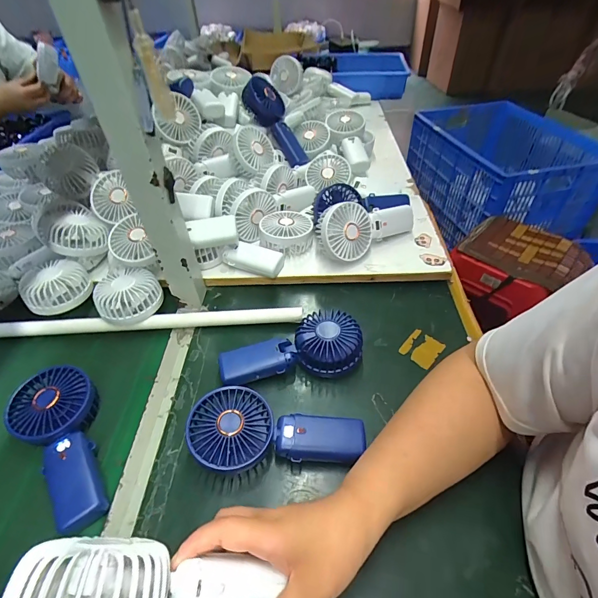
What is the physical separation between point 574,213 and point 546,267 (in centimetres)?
56.5

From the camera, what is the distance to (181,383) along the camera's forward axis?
1.457ft

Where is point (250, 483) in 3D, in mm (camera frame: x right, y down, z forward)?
(-50, 191, 365)

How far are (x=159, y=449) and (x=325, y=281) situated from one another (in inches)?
12.66

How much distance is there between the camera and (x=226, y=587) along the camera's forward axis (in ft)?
0.78

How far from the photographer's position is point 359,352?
0.45m

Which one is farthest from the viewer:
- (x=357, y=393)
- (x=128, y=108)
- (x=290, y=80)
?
(x=290, y=80)

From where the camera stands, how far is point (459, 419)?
0.33m

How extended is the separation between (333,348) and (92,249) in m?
0.39

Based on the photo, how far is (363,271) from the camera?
0.55m

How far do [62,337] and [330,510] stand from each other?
0.45m

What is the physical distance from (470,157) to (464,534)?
4.580 feet

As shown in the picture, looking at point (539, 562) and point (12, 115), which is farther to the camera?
point (12, 115)

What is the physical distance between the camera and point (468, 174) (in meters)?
1.41

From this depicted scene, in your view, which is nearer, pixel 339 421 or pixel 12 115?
pixel 339 421

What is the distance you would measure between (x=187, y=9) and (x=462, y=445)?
1820mm

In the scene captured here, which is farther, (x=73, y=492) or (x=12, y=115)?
(x=12, y=115)

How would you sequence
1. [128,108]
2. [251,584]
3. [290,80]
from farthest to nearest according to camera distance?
[290,80]
[128,108]
[251,584]

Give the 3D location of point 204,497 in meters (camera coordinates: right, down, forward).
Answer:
(-0.095, 0.199, 0.353)

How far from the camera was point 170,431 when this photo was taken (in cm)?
40.0

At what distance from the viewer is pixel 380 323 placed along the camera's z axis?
0.51 meters

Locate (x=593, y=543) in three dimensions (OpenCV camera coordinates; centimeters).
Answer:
(17.2, 14.3, 20.7)

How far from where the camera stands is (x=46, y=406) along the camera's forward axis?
394 millimetres
